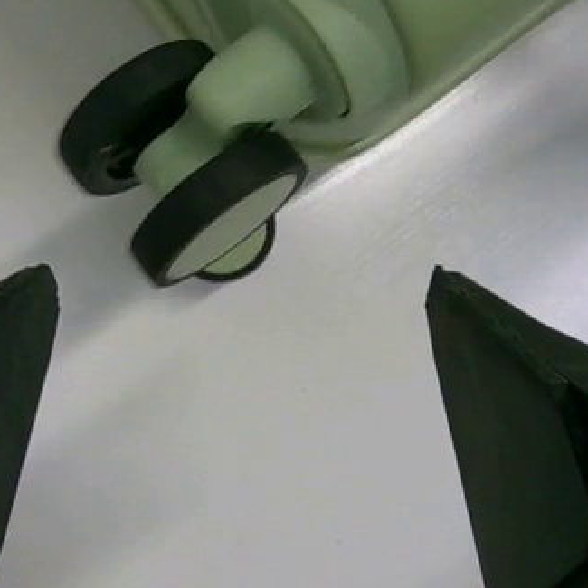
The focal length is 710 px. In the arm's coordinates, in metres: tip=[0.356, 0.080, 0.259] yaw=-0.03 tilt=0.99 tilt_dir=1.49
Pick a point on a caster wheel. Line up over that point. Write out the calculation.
Caster wheel: at (223, 214)
Spot straight below the gripper: (227, 284)
Offset right in the image: about -0.004 m
Offset up in the image: about 0.019 m
Image right, in the arm's axes = (cos(yaw), sin(yaw)) = (cos(-0.03), sin(-0.03)) = (1.000, -0.030)
Image up, in the arm's axes = (-sin(yaw), cos(yaw)) = (0.030, 1.000)
Move = offset right * image right + offset up * image up = -0.004 * (1.000, -0.030) + 0.019 * (0.030, 1.000) = (-0.003, 0.019) m
Target = tip + move = (0.356, 0.080) + (-0.003, 0.019) = (0.353, 0.099) m
Length of the move = sqrt((-0.003)^2 + 0.019^2) = 0.019 m
Already lined up (within 0.02 m)? 0.019 < 0.02, so yes
